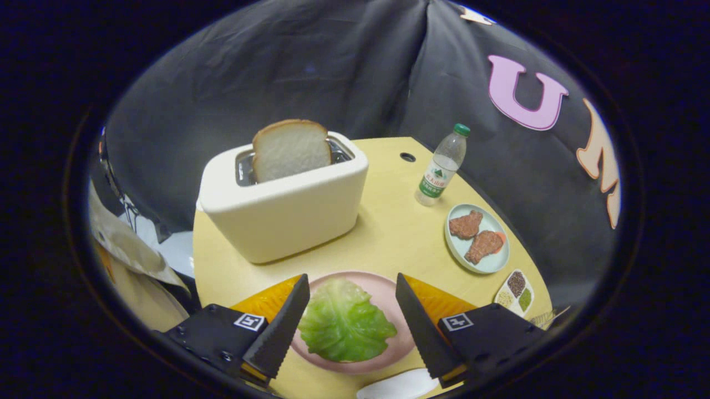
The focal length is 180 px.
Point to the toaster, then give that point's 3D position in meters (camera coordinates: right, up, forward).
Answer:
(283,210), at (-0.087, -0.005, 0.193)

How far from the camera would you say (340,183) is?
0.692ft

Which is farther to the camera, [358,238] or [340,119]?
[340,119]

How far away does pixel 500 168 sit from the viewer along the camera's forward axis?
46.2 centimetres

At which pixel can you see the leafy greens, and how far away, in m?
(344, 324), 0.187 m

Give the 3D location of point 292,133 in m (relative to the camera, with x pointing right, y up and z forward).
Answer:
(-0.078, 0.098, 0.186)

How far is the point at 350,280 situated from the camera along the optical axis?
0.259 m

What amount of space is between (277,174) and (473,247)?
1.307 feet

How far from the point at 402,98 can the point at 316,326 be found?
2.942ft

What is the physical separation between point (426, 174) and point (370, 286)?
0.285m

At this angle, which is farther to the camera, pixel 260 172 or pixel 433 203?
pixel 433 203

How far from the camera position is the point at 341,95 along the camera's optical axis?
1.924 feet

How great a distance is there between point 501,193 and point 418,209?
0.360 metres

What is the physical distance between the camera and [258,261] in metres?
0.248

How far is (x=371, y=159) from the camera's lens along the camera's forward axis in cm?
53.1

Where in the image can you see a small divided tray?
(515,293)

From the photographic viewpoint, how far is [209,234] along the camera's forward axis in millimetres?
273

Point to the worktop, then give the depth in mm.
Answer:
[388, 233], 361 mm

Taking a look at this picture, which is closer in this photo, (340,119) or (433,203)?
(433,203)

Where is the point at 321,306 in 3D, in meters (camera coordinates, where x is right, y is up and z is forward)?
(-0.052, -0.154, 0.207)

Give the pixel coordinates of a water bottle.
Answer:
(444, 166)

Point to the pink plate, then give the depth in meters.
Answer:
(388,288), 0.258 meters

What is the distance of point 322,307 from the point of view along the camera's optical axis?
0.205m
